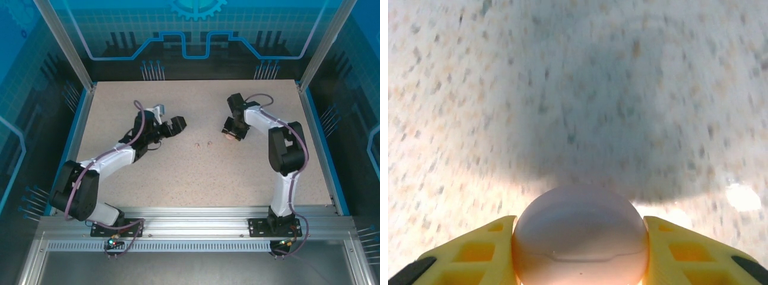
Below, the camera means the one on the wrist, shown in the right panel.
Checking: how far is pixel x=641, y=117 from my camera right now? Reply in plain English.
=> Approximately 4 in.
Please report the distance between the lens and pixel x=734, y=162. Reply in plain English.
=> The depth is 4 in.
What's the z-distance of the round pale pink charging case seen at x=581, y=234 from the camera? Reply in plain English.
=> I'd estimate 3 in.
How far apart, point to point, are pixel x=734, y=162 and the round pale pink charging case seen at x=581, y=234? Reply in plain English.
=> ~3 in
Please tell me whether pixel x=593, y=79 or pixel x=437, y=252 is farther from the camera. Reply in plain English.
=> Pixel x=593, y=79, I'd say.
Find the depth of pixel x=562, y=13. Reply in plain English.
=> It's about 3 in away.
